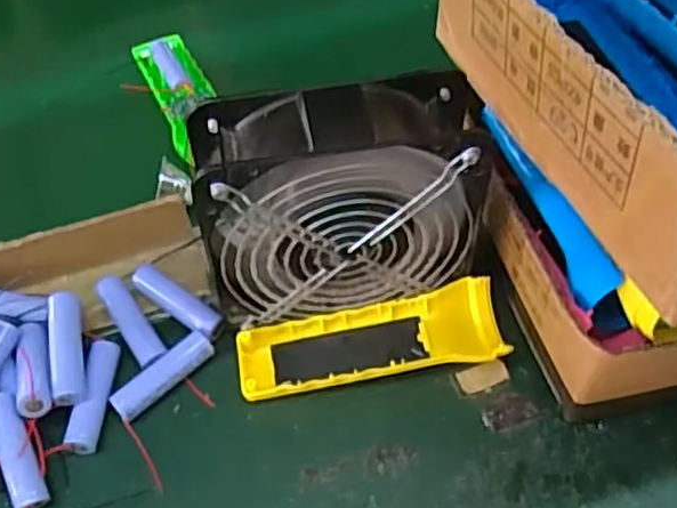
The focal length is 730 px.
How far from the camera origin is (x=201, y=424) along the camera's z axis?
423 millimetres

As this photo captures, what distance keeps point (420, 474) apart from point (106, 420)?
18.1 centimetres

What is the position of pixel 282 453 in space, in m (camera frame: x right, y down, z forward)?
(-0.032, 0.113, 0.412)

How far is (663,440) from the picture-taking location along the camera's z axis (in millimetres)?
412

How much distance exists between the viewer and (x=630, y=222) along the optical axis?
0.27 meters

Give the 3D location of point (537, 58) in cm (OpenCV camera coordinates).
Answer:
(7.9, -7.8, 29.4)

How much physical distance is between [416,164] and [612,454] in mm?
196

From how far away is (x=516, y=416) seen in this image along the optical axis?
41.9 centimetres

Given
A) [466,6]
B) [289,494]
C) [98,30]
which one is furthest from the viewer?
[98,30]

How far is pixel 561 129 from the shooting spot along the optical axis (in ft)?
0.97

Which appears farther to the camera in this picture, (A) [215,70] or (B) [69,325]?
(A) [215,70]

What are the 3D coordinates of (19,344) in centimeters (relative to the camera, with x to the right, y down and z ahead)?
(-19.0, 5.4, 43.2)

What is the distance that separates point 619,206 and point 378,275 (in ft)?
0.56

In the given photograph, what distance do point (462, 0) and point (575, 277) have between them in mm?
151

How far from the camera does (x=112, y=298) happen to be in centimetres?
45.1

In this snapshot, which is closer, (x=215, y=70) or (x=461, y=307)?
(x=461, y=307)

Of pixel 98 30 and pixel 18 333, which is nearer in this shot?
pixel 18 333

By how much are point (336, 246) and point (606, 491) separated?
0.20m

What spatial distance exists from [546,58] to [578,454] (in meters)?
0.23

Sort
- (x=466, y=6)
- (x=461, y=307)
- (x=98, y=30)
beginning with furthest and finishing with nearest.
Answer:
(x=98, y=30)
(x=461, y=307)
(x=466, y=6)

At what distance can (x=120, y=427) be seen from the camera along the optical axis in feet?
1.38

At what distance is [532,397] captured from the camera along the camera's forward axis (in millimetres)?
425

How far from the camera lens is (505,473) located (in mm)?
402
